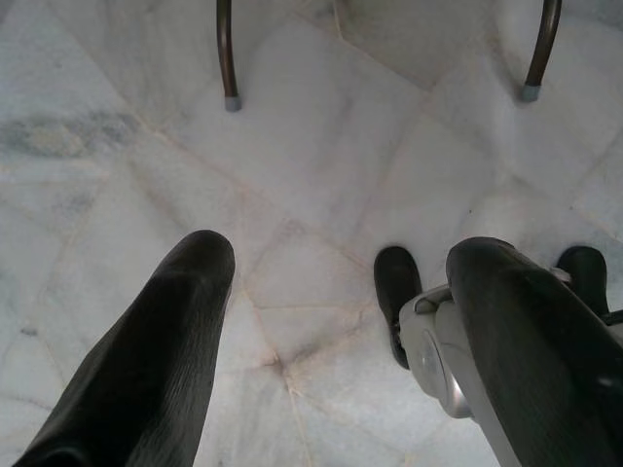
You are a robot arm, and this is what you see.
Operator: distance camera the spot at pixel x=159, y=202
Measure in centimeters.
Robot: approximately 66.4 centimeters
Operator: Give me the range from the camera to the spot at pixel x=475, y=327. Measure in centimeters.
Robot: approximately 8.9 centimeters
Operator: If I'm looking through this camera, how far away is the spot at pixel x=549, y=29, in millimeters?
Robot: approximately 525 millimeters
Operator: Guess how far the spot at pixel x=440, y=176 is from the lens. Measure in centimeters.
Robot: approximately 62.3 centimeters
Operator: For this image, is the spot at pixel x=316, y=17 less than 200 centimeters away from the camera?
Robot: yes
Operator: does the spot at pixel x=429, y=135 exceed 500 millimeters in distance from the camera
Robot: yes
